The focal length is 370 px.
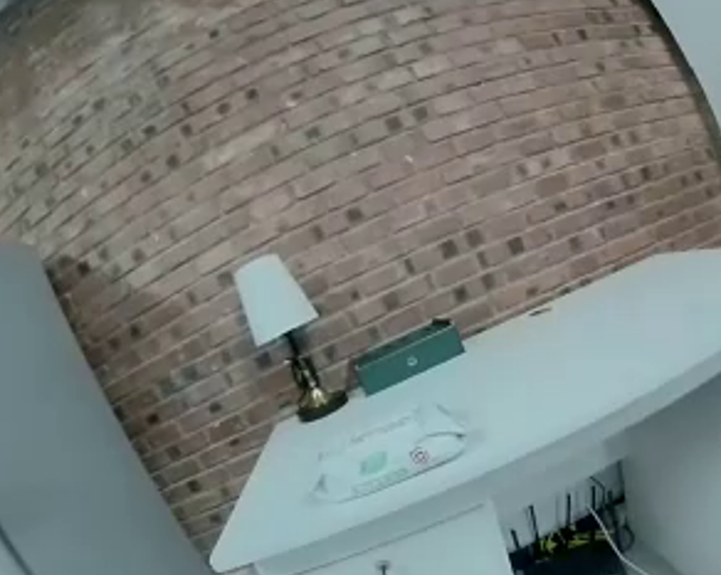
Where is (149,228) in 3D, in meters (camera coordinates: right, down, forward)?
(-0.592, -0.199, 1.005)

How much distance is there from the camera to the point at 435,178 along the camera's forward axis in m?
1.113

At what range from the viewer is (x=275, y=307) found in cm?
86.4

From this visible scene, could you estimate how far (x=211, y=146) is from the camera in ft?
3.443

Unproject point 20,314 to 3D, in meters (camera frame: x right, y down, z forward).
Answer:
(-0.810, 0.009, 0.701)

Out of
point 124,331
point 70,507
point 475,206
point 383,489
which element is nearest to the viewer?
point 383,489

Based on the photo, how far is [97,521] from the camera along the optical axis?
578 millimetres

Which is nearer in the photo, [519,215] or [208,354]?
[208,354]

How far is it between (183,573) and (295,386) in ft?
2.089

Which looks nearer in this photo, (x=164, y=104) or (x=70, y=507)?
(x=70, y=507)

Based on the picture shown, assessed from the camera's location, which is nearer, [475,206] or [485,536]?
[485,536]

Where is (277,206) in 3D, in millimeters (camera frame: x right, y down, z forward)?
(-222, -231, 1052)

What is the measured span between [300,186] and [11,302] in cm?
80.7

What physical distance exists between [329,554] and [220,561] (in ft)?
0.496

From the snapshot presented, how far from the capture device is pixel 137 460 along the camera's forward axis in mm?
858

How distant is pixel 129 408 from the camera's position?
93.9cm

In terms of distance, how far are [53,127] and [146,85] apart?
34.1 centimetres

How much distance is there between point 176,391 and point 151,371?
0.096 meters

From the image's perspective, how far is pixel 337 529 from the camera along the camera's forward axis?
363 millimetres

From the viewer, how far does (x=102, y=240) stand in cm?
98.5

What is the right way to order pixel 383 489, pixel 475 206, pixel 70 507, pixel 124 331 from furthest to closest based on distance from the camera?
pixel 475 206 > pixel 124 331 > pixel 70 507 > pixel 383 489

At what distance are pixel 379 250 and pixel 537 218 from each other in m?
0.493

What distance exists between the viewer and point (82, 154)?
1.004 m
